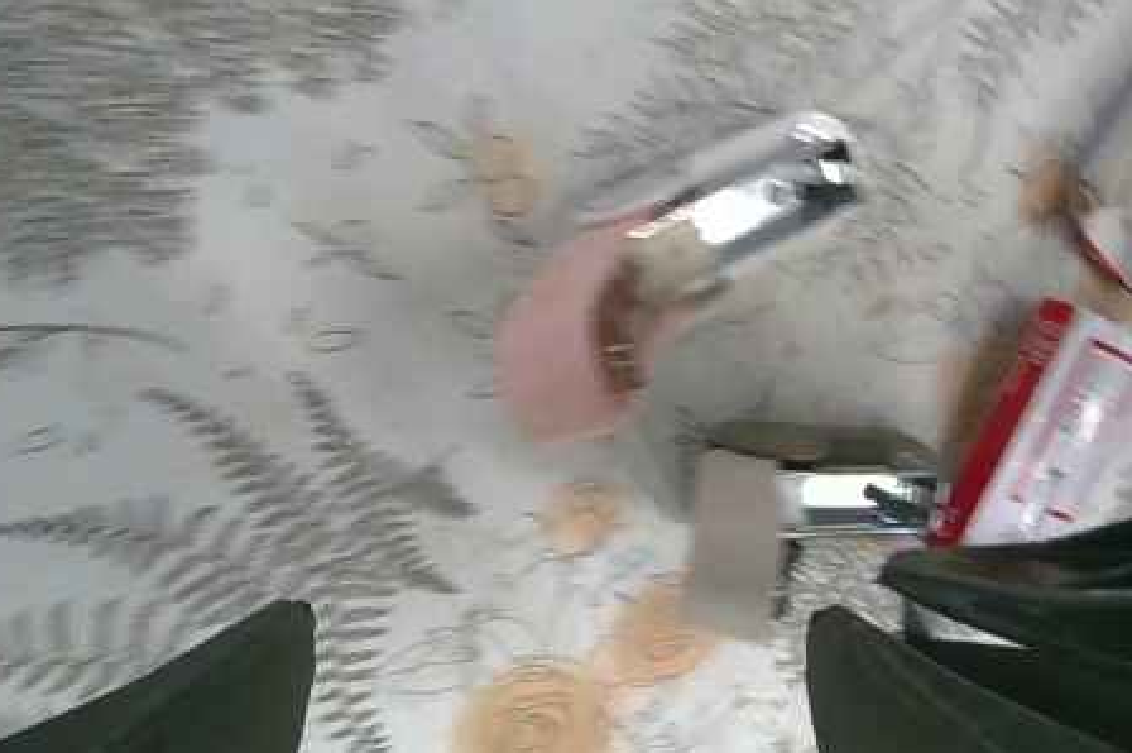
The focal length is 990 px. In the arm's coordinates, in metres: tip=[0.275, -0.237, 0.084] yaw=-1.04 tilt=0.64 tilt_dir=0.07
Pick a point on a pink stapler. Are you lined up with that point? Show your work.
Pink stapler: pixel (665, 241)
Going straight down, the gripper lands at: (453, 483)
Gap right in the image ≈ 0.038 m
Gap up in the image ≈ 0.052 m
Image right, in the arm's axes = (cos(yaw), sin(yaw)) = (cos(-1.04), sin(-1.04)) = (0.506, -0.862)
Image up, in the arm's axes = (-sin(yaw), cos(yaw)) = (0.862, 0.506)
Move = gap right × image right + gap up × image up = 0.038 × (0.506, -0.862) + 0.052 × (0.862, 0.506) = (0.064, -0.006) m
Goal = tip + move = (0.275, -0.237) + (0.064, -0.006) = (0.339, -0.243) m
Length of the move = √(0.064² + (-0.006)²) = 0.064 m
Lined up (within 0.02 m)? 0.064 ≥ 0.02, so no
